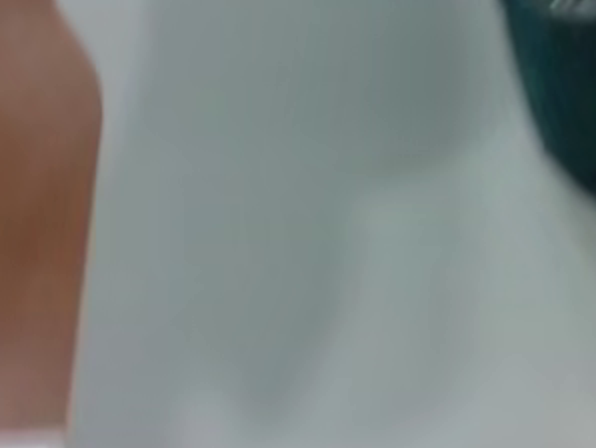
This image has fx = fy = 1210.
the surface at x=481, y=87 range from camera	376 mm
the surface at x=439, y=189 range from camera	366 mm
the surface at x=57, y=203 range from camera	1541 mm
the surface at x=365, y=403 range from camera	344 mm
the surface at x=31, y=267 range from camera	1520 mm
